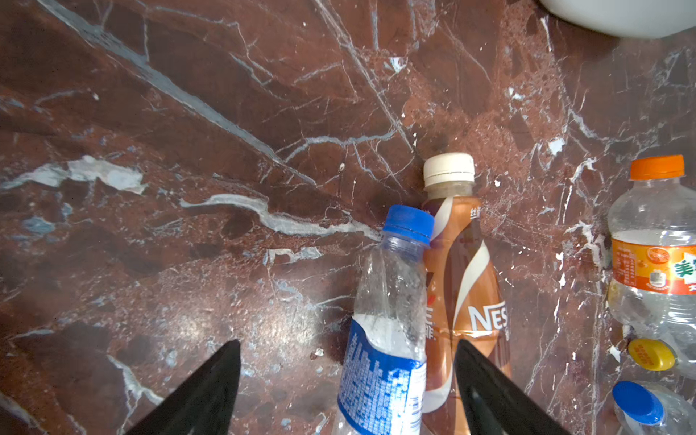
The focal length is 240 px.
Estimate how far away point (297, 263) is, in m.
0.159
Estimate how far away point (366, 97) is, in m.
0.166
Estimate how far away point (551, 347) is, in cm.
24.4
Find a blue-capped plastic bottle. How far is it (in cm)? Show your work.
Position in the image: (382, 378)
Edge pixels: (353, 317), (426, 329)
Size in pixels = √((426 - 353)² + (329 - 317)²) = 74 px
Real size ≈ 4.0 cm
Distance from the camera = focal length × real size / size in pixels = 240 × 4.0 / 74 = 13.0 cm
